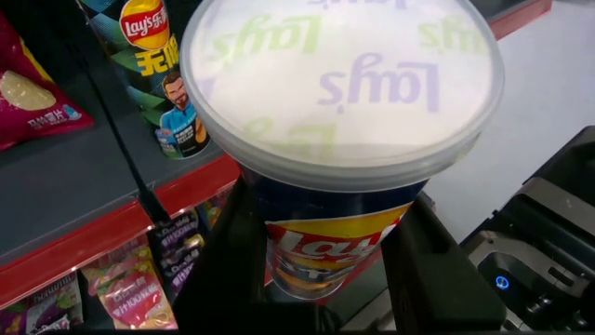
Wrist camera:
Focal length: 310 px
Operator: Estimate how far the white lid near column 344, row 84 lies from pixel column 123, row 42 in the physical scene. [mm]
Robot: About 256 millimetres
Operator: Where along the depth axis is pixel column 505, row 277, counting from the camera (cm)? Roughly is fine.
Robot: About 39 centimetres
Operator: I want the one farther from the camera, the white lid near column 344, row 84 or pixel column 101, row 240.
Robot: Pixel column 101, row 240
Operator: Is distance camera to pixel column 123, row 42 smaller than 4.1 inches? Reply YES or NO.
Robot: NO
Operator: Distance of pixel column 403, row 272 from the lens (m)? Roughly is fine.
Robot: About 0.08 metres
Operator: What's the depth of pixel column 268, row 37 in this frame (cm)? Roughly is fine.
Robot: About 6 centimetres
